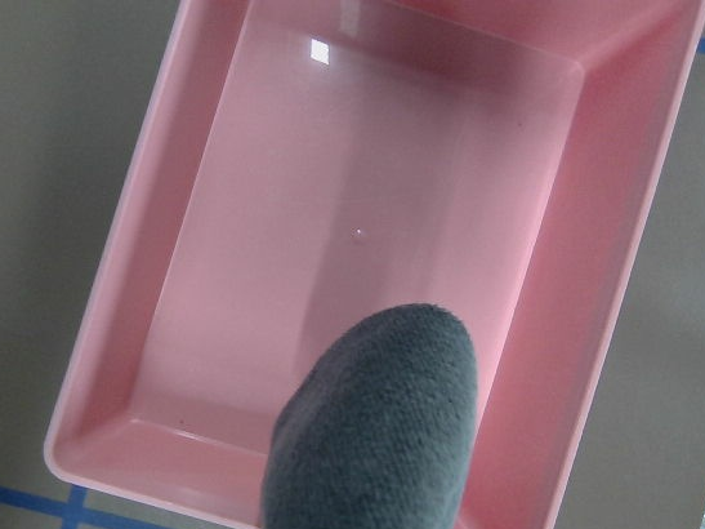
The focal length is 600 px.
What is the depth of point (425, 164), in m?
0.385
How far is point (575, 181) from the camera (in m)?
0.363
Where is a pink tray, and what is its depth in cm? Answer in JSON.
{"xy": [348, 160], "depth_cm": 38.3}
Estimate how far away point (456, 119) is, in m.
0.386
